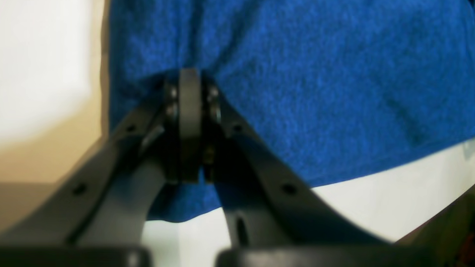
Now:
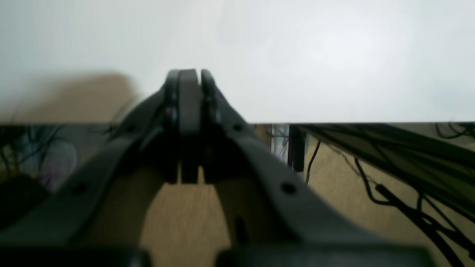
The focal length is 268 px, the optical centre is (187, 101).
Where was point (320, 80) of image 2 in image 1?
out of view
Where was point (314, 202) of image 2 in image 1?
on the gripper
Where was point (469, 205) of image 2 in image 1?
out of view
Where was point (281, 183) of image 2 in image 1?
on the gripper
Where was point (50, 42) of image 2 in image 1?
out of view
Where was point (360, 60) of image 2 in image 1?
out of view
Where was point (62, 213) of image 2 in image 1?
on the gripper
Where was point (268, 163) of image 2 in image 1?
on the gripper
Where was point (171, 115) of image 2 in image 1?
on the gripper
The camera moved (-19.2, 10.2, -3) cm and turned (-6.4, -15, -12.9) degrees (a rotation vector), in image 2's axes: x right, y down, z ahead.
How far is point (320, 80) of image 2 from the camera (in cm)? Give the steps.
In image 1: out of view, so can't triangulate
Depth by eye: about 15.4 cm
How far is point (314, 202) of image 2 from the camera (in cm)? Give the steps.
In image 1: it moves with the camera, so can't triangulate
Depth by eye: about 5.9 cm
